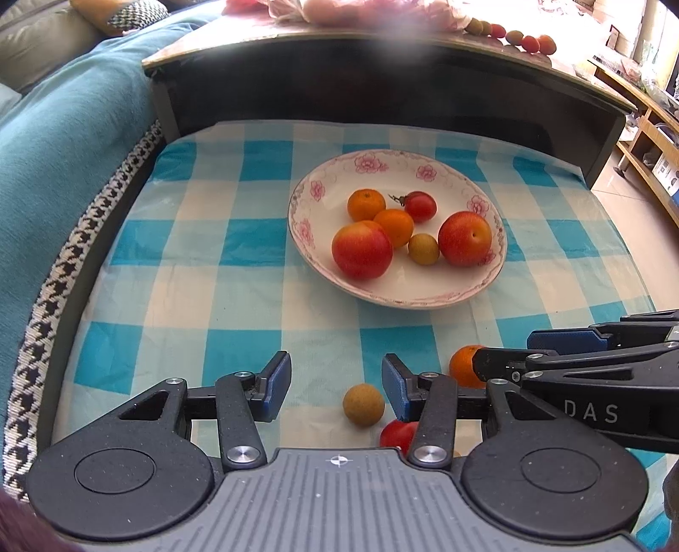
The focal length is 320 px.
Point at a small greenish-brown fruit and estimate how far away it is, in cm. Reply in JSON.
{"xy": [364, 403], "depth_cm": 18.1}
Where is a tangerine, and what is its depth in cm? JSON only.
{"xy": [366, 202], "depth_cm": 26.2}
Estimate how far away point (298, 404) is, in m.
0.199
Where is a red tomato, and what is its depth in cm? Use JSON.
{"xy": [397, 434], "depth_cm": 16.9}
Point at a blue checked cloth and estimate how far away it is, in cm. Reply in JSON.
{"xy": [206, 286], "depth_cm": 24.4}
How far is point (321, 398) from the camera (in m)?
0.202
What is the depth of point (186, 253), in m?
0.260
